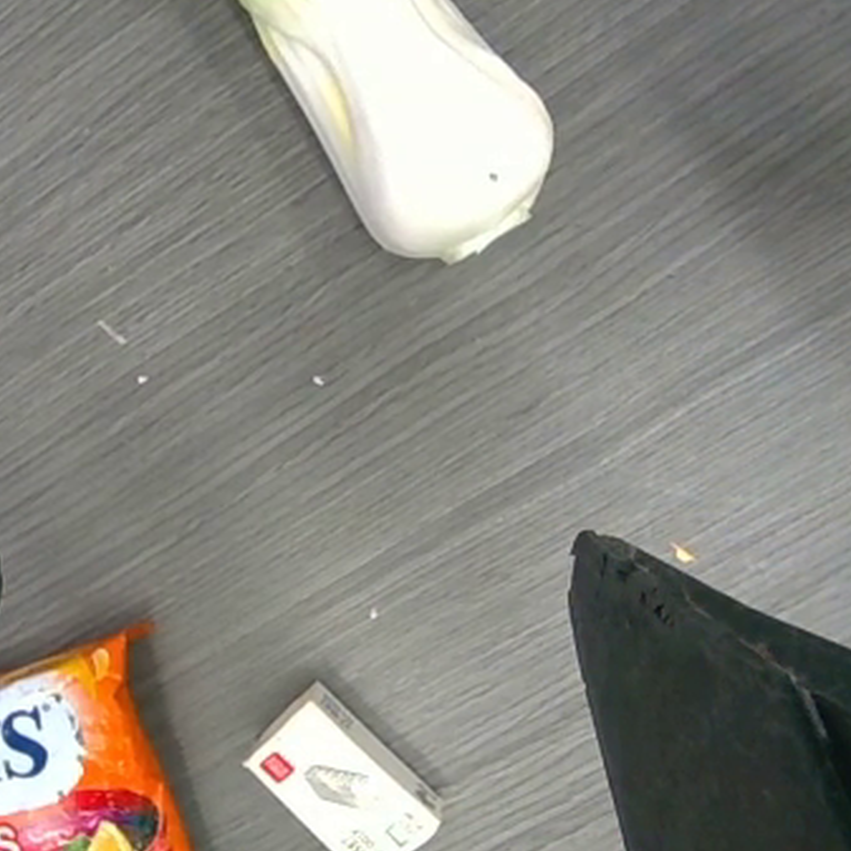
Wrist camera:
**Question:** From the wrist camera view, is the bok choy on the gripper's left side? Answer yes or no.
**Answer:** No.

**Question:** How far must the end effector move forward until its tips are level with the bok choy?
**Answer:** 12.4 centimeters.

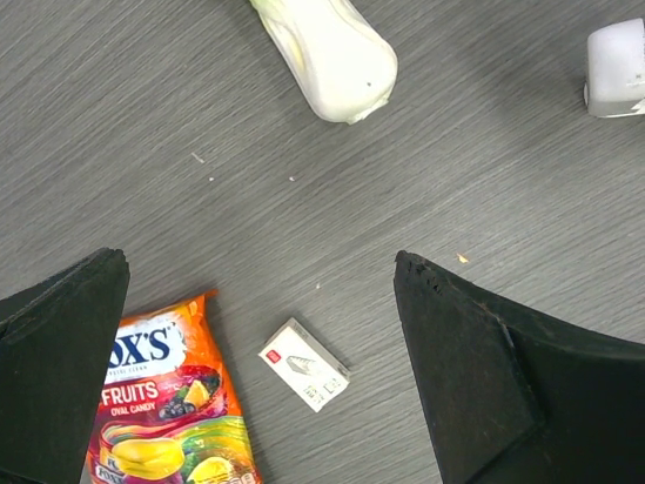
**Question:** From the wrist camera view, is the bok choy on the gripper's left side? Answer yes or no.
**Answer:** No.

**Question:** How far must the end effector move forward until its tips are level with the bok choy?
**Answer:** 12.5 centimeters.

